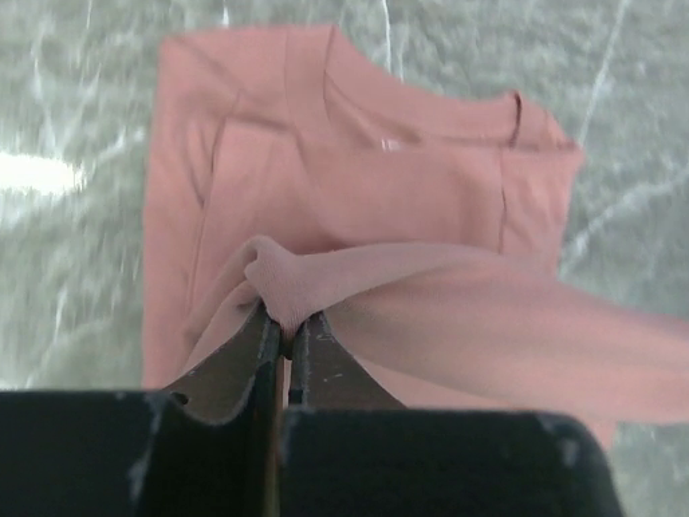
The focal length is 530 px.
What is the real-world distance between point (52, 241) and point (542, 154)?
0.988 ft

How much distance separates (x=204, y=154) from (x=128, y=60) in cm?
5.9

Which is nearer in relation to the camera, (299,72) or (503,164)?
(299,72)

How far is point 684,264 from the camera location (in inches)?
17.41

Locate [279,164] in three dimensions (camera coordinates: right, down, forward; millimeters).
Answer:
(-36, -51, 283)

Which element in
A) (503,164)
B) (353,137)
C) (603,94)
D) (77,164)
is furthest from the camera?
(603,94)

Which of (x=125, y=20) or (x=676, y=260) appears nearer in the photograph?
(x=125, y=20)

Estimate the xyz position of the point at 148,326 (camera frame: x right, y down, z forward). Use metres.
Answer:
(-0.101, 0.035, 0.266)

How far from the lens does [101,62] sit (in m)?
0.25

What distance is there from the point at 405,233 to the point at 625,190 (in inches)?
7.90

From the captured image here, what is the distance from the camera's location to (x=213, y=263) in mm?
270

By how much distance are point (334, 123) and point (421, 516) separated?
0.28 meters

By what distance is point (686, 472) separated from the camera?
0.47 meters

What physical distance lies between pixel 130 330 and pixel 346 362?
20.6 centimetres

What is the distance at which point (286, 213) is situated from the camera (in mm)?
286

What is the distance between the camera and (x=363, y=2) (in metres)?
0.30

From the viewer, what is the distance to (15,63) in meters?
0.23

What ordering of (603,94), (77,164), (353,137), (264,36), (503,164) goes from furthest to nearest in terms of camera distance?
(603,94)
(503,164)
(353,137)
(264,36)
(77,164)

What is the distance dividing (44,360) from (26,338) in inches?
0.57

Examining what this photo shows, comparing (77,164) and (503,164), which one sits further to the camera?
(503,164)

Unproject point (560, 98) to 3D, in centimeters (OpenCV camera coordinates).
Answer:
(15.2, -11.2, 37.1)

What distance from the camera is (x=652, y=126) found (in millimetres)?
412

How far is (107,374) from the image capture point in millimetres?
263
